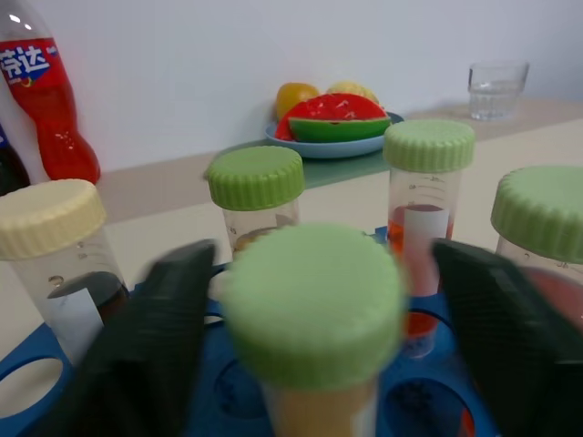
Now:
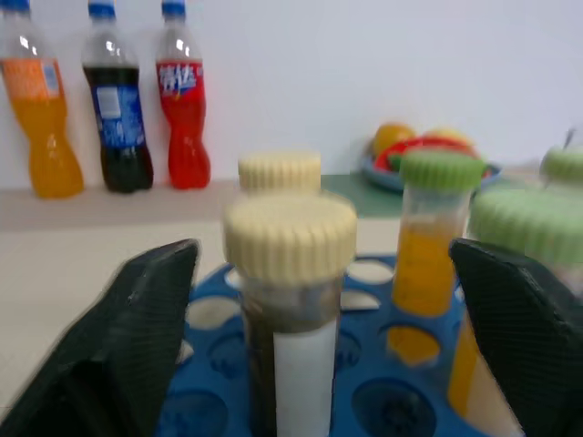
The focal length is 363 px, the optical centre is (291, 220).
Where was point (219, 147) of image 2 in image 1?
[102, 135]
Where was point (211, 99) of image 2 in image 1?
[80, 82]
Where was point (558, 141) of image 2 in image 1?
[463, 79]
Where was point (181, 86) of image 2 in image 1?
[30, 68]
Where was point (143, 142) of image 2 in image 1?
[5, 144]
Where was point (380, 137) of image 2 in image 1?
[281, 101]
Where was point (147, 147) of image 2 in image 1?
[13, 150]
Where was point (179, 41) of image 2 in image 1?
[13, 17]
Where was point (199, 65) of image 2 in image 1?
[48, 42]
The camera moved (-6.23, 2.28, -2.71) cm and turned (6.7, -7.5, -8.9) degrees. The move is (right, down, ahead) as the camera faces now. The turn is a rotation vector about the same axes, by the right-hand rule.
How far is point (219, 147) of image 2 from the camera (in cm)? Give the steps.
In image 1: (102, 135)
Lens distortion: small
Corrected for the turn = (102, 135) rotated by (-6.7, 7.5, 8.9) degrees = (173, 160)
Shift in x = 173 − 219 = -46 px
Pixels from centre = 173 − 291 = -118 px
Depth = (focal length × move right − pixels from centre × move ahead) ÷ shift = (363 × (-6.23) − (-118) × (-2.71)) ÷ (-46) = (-2261.49 − 319.78) ÷ (-46) = -2581.27 ÷ (-46) = 56.1 cm
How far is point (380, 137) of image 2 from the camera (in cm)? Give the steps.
In image 1: (281, 101)
Lens distortion: small
Corrected for the turn = (281, 101) rotated by (-6.7, 7.5, 8.9) degrees = (343, 149)
Shift in x = 343 − 380 = -37 px
Pixels from centre = 343 − 291 = 52 px
Depth = (focal length × move right − pixels from centre × move ahead) ÷ shift = (363 × (-6.23) − 52 × (-2.71)) ÷ (-37) = (-2261.49 − (-140.92)) ÷ (-37) = -2120.57 ÷ (-37) = 57.3 cm
